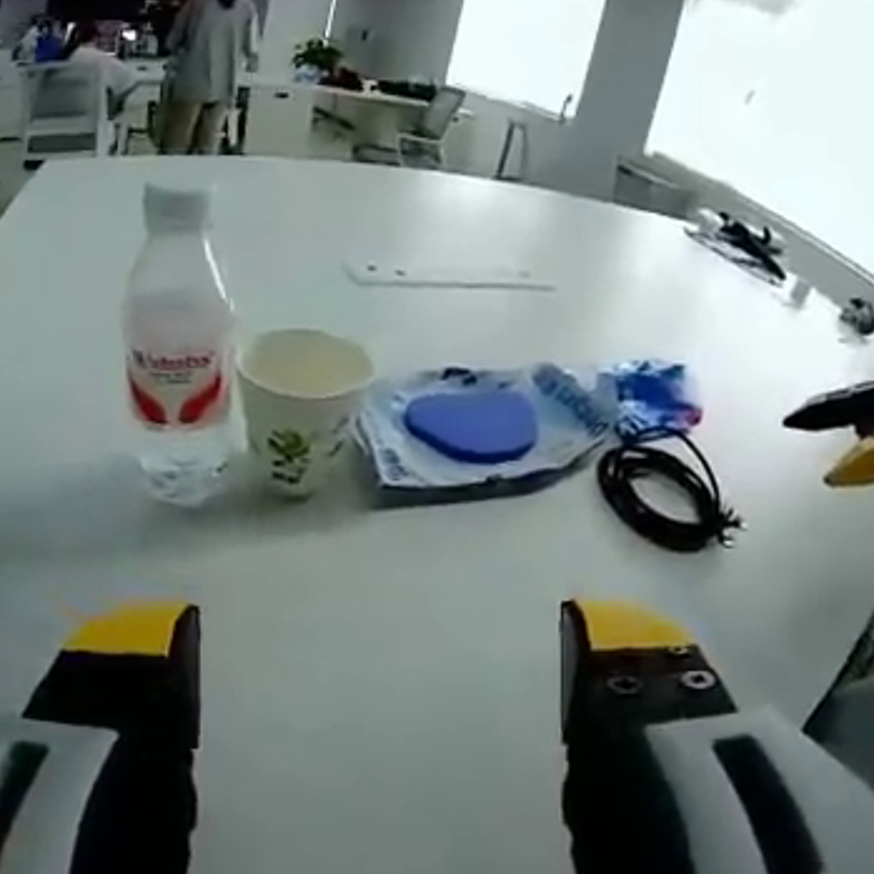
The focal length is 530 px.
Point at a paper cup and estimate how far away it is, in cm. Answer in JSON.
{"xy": [299, 406], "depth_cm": 26.3}
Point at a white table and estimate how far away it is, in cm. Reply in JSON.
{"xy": [391, 244], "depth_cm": 69.8}
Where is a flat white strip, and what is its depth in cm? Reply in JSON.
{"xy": [434, 279], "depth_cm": 62.4}
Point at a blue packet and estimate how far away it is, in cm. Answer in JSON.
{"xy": [629, 394], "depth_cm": 46.5}
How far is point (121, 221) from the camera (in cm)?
61.5
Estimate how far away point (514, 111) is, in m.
3.530
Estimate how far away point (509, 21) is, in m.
3.483
